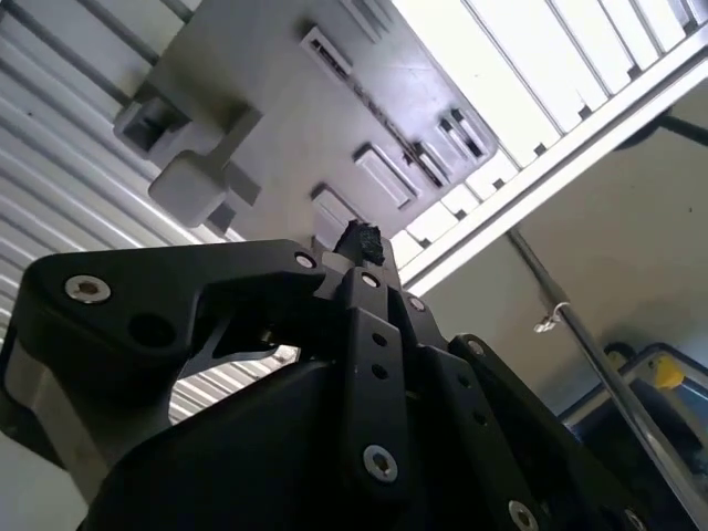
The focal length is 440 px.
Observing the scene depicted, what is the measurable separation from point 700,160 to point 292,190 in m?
1.303

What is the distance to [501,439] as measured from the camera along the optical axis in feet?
0.256

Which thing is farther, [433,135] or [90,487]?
[433,135]

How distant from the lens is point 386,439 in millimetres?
67

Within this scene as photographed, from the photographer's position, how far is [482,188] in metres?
0.361

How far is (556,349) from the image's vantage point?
1.553 metres

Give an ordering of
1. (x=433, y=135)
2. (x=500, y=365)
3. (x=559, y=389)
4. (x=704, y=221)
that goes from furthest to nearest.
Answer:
(x=559, y=389), (x=704, y=221), (x=433, y=135), (x=500, y=365)

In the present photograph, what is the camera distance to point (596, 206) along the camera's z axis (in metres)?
1.238

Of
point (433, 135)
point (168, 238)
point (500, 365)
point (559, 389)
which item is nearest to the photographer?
point (500, 365)

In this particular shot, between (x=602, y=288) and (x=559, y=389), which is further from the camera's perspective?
(x=559, y=389)

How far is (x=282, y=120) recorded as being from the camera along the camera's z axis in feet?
1.059

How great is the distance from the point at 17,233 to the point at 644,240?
4.891 feet

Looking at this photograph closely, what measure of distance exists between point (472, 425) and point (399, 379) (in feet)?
0.050

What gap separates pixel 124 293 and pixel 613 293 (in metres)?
1.603

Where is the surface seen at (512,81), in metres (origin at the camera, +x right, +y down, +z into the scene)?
(0.117, -0.134, 0.317)

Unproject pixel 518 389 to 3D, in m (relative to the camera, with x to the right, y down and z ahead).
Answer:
(0.039, 0.029, 0.102)

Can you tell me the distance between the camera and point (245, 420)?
0.219 ft

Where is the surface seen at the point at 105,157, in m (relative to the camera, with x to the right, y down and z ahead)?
(-0.196, -0.085, 0.343)

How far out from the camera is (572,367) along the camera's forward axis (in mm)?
1609

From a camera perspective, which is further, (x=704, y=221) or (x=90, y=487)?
(x=704, y=221)

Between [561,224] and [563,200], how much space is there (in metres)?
0.075

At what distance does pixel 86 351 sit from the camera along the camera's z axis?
63 mm

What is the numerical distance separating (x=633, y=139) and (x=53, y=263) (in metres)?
1.327
